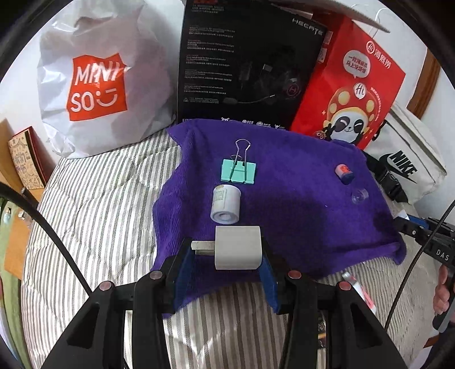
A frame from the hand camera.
Operator: Relative to the camera, where is the white tape roll? Axes are x right, y down, z forward; units are metres.
Robot: (0.002, 0.008, 0.165)
Operator: Taking the camera as the origin, where is the white cube charger? Express it as x, y, z in metres along x right, y down, z forward.
Robot: (0.008, 0.030, 0.098)
Operator: What are the camera-frame x, y, z coordinates of the green binder clip, in metres? The axes are x right, y down, z forward.
Robot: (0.017, -0.033, 0.212)
